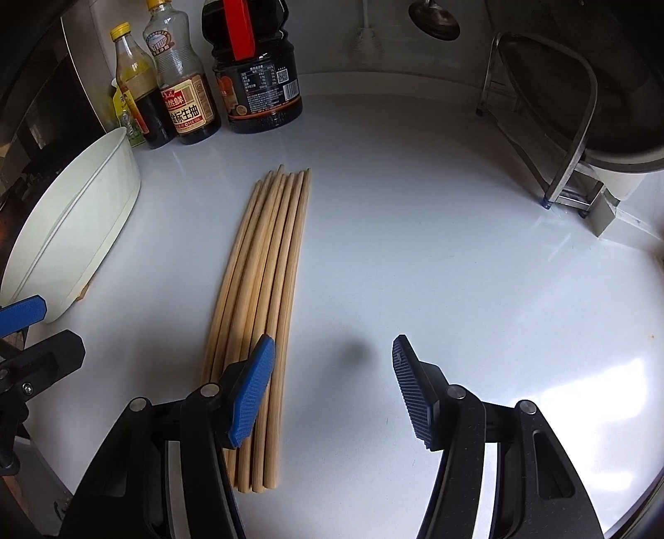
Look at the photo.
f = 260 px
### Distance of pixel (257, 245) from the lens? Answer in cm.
16.8

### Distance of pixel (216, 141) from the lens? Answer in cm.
27.3

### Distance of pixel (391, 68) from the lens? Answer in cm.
27.5

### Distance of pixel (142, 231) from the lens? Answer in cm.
20.2

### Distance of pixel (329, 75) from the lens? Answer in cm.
29.2

